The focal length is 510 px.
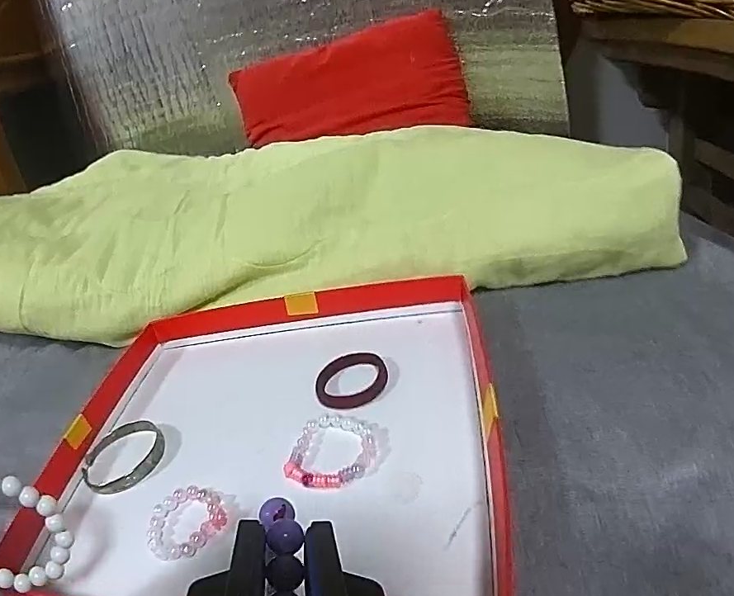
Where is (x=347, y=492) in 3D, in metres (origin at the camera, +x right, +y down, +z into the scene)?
(-0.009, 0.100, 0.249)

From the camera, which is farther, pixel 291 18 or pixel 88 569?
pixel 291 18

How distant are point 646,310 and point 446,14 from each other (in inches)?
28.11

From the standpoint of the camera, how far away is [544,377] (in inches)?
12.46

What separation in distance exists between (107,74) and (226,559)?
103.9 cm

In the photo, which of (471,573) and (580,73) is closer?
(471,573)

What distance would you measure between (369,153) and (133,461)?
0.37m

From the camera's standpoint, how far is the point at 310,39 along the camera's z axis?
88.6 cm

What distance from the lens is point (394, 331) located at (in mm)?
374

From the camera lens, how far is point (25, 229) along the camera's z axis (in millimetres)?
494

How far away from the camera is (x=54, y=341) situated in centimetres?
47.6

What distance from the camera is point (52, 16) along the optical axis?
0.83 meters

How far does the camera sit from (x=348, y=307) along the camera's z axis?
395mm

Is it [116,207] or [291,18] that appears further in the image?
[291,18]

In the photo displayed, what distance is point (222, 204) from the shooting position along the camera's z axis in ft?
1.58

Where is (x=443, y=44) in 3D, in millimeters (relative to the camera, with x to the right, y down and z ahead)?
(153, -463, 837)

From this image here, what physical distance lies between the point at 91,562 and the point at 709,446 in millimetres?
366

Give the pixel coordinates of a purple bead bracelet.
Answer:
(281,579)
